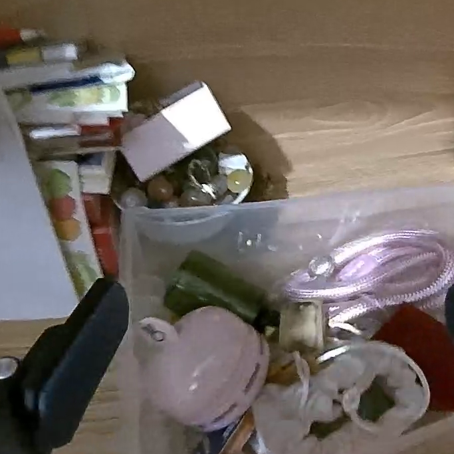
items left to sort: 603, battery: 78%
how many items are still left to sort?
there are 603 items left to sort.
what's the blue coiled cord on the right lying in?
the cord's actually pinkish-purple, in a clear plastic bin
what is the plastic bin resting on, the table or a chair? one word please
table
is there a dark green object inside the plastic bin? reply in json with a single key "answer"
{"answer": "yes"}
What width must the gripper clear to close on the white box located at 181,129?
Approx. 35 mm.
